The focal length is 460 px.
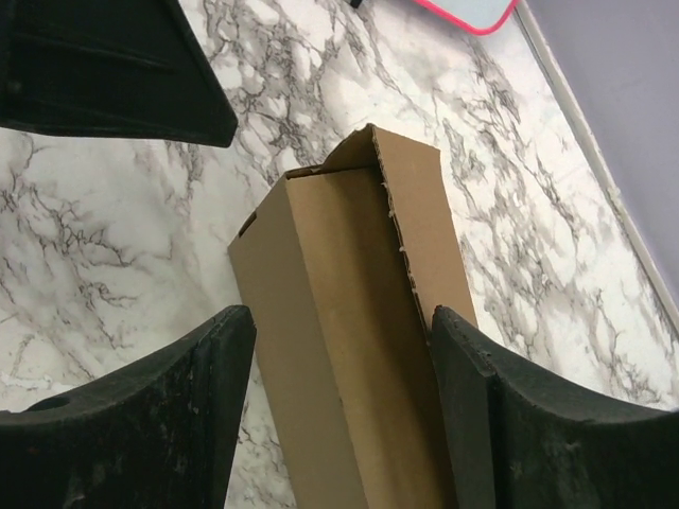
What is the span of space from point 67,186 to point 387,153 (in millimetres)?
246

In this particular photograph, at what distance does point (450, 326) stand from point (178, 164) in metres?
0.283

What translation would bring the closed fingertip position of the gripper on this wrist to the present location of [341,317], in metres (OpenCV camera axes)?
(0.000, 0.005, 0.031)

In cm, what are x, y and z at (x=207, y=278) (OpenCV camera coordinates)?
(-9.6, 1.7, 34.0)

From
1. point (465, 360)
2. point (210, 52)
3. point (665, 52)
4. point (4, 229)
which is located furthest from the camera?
point (665, 52)

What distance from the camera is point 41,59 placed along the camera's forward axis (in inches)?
4.99

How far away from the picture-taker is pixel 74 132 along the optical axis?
140 millimetres

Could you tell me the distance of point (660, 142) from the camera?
488mm

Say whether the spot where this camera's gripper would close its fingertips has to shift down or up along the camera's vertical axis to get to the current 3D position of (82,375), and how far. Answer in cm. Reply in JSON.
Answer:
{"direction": "down", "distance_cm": 5.9}

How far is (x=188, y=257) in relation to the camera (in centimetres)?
33.8

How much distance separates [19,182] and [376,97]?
0.941 ft

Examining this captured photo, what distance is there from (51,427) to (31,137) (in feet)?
1.070

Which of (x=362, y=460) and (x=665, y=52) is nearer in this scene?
(x=362, y=460)

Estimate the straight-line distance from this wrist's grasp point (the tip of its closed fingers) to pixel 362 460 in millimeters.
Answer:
68

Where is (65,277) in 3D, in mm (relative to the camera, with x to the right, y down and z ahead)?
(-179, 15, 306)

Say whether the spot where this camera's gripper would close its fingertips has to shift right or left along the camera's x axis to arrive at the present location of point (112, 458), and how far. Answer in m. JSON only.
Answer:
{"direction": "left", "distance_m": 0.033}

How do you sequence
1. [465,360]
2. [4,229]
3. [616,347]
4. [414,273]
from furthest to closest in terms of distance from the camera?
[616,347]
[4,229]
[414,273]
[465,360]

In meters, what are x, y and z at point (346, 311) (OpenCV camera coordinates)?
(0.003, 0.022, 0.181)

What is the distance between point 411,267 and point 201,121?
93mm

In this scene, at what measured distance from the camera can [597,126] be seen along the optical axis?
534 mm

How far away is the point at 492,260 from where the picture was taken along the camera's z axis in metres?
0.445

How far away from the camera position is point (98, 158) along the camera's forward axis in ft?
1.068

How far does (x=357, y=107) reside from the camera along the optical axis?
413mm

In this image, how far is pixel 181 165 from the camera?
34.7cm

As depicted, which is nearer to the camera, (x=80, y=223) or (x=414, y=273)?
(x=414, y=273)

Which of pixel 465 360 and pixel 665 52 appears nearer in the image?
pixel 465 360

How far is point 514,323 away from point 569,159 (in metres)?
0.210
